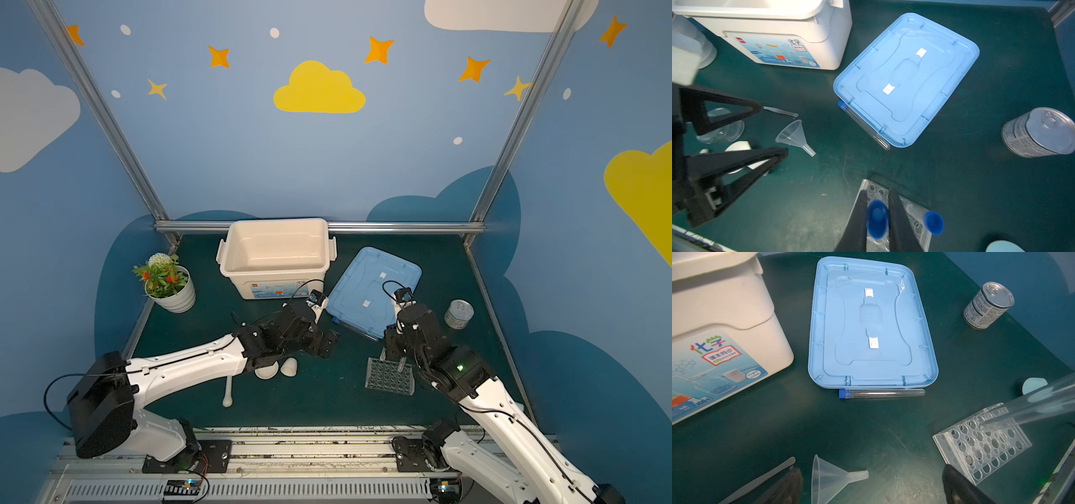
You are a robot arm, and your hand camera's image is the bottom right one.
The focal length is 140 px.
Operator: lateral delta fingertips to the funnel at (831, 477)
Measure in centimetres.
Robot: 5.5cm left.
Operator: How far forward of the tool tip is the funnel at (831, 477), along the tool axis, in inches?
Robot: 2.8in.
